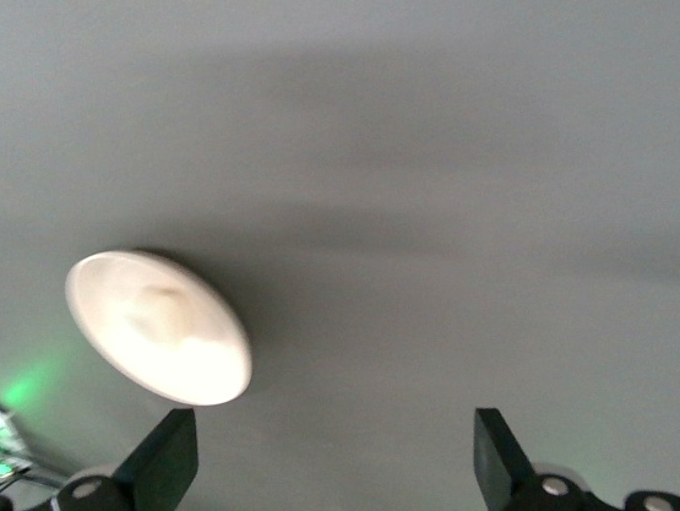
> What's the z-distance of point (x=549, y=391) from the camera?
0.377 meters
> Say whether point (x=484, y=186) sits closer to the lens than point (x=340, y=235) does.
yes
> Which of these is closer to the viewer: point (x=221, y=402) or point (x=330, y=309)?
point (x=330, y=309)
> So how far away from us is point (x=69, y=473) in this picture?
0.879 meters
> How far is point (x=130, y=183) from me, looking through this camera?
0.404 meters
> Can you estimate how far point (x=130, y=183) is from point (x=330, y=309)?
0.199 meters
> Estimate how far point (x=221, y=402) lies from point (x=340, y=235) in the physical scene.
0.257 meters
